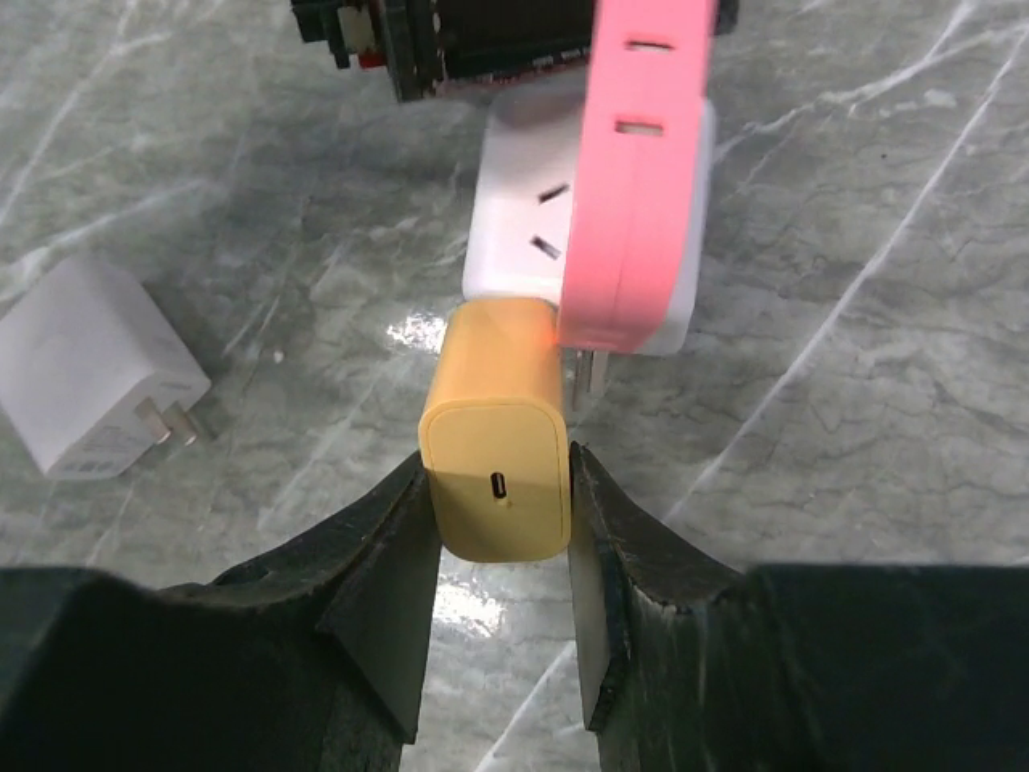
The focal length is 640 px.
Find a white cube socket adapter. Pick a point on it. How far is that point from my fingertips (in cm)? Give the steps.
Where the fingertips would meet: at (503, 461), depth ≈ 14.9 cm
White cube socket adapter: at (102, 381), depth ≈ 20.1 cm
Forward = object depth - fingertip depth = 20.1 - 14.9 = 5.2 cm
Right of the fingertips ≈ -13.1 cm
Down from the fingertips ≈ -1.9 cm
Straight-line distance = sqrt(forward^2 + right^2 + down^2) = sqrt(5.2^2 + (-13.1)^2 + (-1.9)^2) = 14.2 cm
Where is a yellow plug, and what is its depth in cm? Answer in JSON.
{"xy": [491, 430], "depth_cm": 11.7}
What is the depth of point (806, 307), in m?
0.191
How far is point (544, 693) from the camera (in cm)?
19.1
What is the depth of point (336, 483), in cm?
21.4
